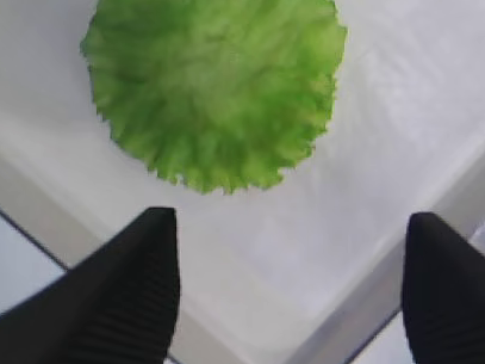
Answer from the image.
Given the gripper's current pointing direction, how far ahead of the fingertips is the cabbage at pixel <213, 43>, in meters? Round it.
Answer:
~0.15m
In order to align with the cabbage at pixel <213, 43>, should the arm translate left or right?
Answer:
Left
